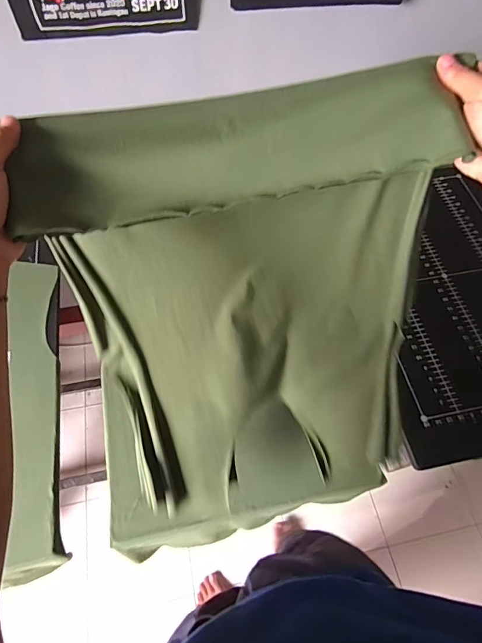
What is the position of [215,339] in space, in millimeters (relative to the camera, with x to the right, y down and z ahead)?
(-33, 19, 534)

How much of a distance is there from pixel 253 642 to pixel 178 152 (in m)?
0.443

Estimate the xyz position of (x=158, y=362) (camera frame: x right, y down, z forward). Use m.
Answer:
(-0.106, 0.048, 0.533)

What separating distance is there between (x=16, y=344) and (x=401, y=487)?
4.517ft

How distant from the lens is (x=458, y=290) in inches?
32.68

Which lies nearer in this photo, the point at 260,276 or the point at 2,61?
the point at 260,276

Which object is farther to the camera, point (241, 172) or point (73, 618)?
point (73, 618)

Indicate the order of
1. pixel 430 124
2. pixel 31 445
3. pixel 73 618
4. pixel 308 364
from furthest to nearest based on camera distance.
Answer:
1. pixel 73 618
2. pixel 31 445
3. pixel 308 364
4. pixel 430 124

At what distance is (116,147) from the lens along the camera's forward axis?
0.334 metres

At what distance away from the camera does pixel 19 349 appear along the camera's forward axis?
70.2cm

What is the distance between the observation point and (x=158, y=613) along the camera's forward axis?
1379 mm

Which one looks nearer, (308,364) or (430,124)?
(430,124)

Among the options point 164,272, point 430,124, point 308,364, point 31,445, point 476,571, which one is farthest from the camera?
point 476,571

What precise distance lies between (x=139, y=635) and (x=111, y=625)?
9.1 cm

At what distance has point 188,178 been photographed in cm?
35.0

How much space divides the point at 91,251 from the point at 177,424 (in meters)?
0.251

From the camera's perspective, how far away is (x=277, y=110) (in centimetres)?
35.3

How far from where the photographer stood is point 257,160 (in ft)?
1.150

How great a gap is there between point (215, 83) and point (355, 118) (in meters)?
0.589

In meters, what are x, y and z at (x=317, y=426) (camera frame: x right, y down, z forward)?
(0.104, 0.140, 0.596)

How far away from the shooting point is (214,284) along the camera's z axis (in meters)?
0.502

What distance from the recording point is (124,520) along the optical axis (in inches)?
24.79

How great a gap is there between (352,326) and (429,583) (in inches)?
50.95
